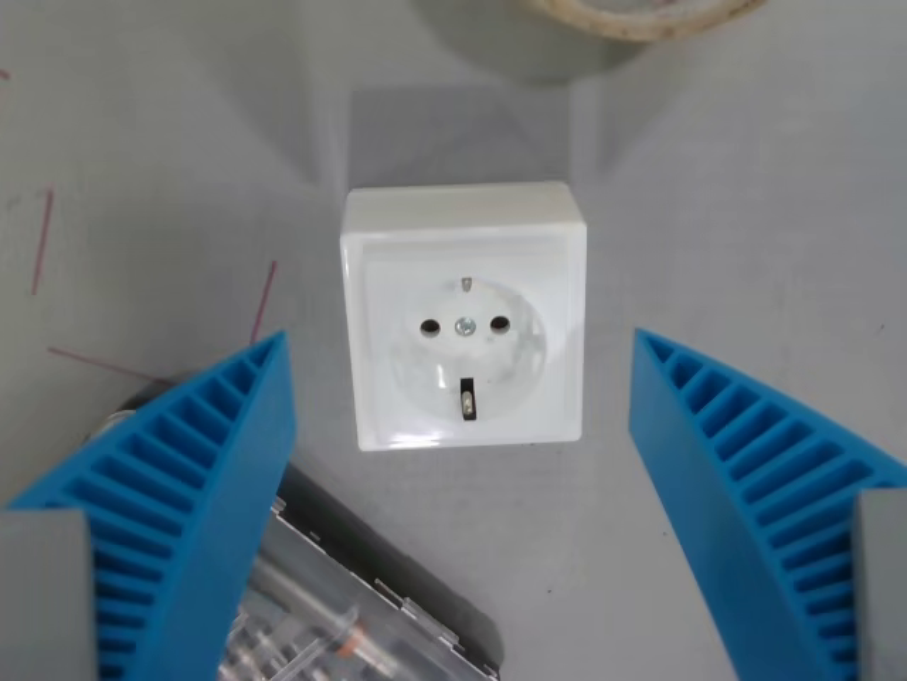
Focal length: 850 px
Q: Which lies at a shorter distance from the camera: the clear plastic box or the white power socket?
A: white power socket
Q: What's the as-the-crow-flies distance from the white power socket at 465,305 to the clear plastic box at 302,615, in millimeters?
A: 128
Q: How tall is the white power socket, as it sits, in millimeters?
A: 51
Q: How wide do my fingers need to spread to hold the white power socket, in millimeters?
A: 59
